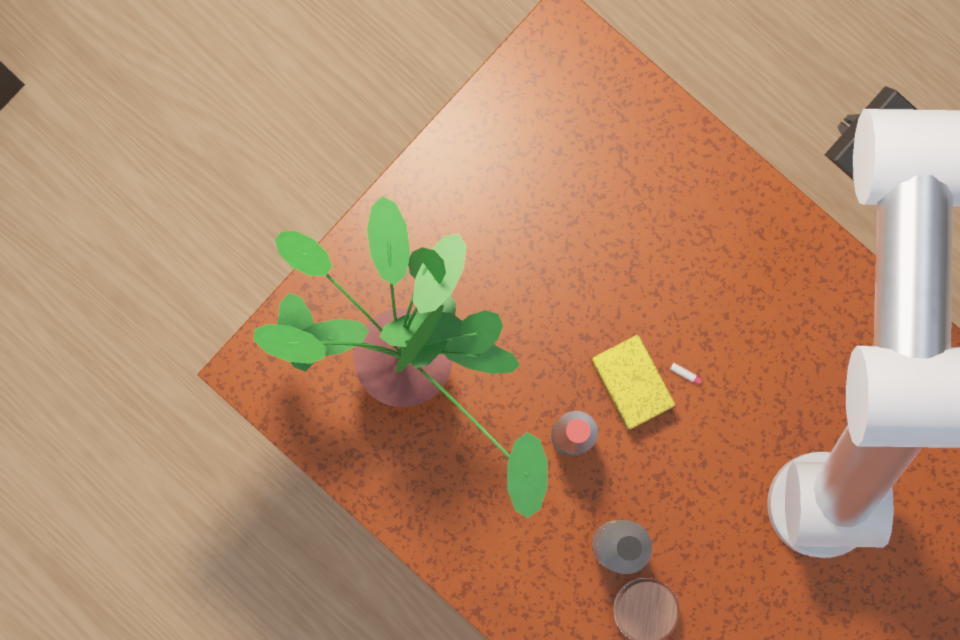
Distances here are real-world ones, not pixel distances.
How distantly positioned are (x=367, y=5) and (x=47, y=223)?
2.208 ft

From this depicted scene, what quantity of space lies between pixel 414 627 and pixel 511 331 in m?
0.77

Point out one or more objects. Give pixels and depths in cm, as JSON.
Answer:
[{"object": "sponge", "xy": [632, 382], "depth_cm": 222.9}, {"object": "battery", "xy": [686, 374], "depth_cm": 225.7}]

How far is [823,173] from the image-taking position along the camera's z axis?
2.92 meters

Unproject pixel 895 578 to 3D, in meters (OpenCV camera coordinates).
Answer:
(0.553, 0.344, 2.239)

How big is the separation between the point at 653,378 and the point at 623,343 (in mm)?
61

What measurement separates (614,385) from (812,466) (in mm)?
283

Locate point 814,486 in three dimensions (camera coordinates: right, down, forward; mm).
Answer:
(414, 206, 2082)

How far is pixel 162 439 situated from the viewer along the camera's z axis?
112.87 inches

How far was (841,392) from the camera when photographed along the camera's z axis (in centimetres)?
226.6

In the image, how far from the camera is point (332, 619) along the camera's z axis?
9.300 ft

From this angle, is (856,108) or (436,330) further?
(856,108)

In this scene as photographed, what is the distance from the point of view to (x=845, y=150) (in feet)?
6.45

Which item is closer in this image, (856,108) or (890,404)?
(890,404)

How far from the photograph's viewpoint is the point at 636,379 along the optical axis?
87.76 inches

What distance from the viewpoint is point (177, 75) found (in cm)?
293.8

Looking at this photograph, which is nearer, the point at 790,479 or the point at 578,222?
the point at 790,479

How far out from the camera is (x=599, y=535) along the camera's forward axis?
84.59 inches
